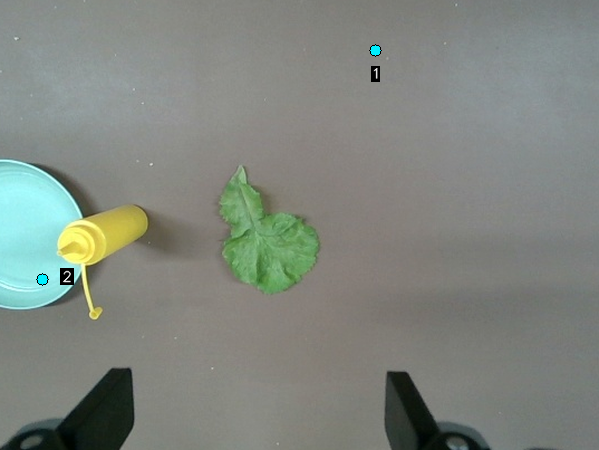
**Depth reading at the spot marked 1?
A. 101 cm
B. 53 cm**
B

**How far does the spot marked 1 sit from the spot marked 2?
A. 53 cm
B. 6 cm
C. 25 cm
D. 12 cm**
A

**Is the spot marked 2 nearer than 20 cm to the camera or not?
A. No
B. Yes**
A

